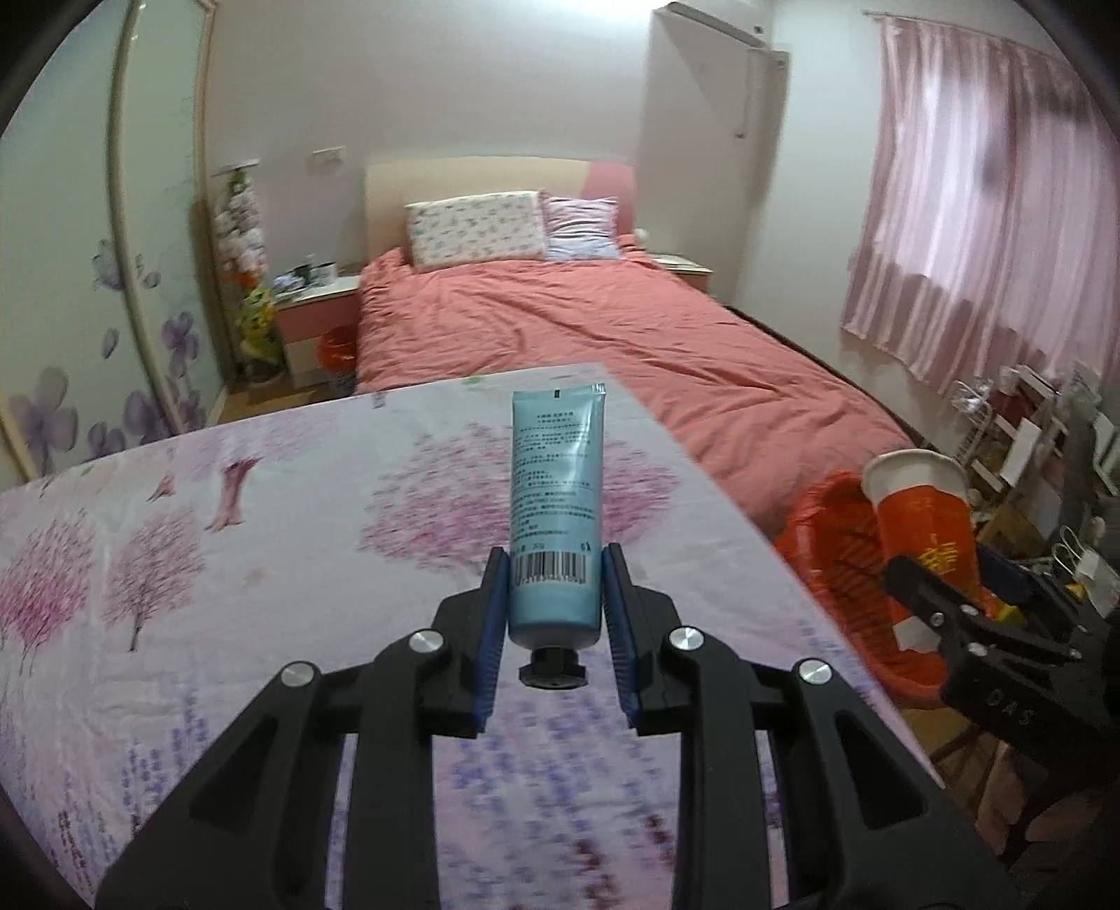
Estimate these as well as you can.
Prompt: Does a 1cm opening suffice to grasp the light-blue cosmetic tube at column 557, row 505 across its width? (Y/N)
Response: N

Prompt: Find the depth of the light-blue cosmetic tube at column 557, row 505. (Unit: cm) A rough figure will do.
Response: Looks like 12cm.

